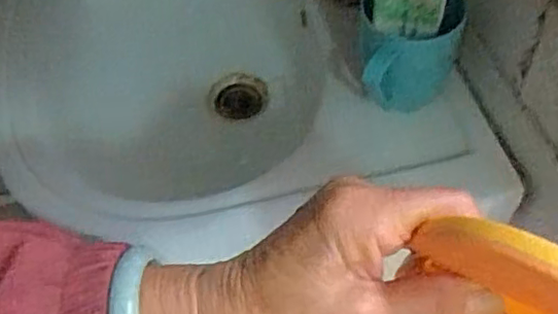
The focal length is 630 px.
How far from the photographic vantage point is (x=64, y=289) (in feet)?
0.908

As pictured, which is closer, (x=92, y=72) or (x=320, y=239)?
(x=320, y=239)

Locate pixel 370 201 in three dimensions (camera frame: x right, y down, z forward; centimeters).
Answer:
(3.5, 1.7, 24.7)

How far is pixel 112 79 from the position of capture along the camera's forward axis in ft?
3.664

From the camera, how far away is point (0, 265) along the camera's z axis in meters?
0.284

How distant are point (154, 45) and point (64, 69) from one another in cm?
23.6

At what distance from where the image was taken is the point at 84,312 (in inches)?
10.68

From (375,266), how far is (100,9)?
33.34 inches

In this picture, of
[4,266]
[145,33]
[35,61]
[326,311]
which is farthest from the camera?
[35,61]

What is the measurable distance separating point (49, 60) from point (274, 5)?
0.457 metres

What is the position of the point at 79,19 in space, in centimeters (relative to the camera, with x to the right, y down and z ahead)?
(-32.3, -22.4, 102.2)

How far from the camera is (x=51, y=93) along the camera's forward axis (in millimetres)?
1140

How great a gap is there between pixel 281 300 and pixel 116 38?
859 millimetres

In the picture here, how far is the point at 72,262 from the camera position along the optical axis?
287mm

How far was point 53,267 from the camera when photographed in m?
0.284

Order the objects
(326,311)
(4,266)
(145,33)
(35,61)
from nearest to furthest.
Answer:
1. (326,311)
2. (4,266)
3. (145,33)
4. (35,61)

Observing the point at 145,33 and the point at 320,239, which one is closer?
the point at 320,239

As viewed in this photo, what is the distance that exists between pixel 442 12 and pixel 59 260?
1.199ft

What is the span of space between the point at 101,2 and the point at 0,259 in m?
0.746

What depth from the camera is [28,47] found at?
1.094 m

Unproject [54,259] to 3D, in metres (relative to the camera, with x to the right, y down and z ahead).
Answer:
(-0.102, 0.047, 0.286)

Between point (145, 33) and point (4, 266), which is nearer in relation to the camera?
point (4, 266)

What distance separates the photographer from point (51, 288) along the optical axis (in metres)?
0.277
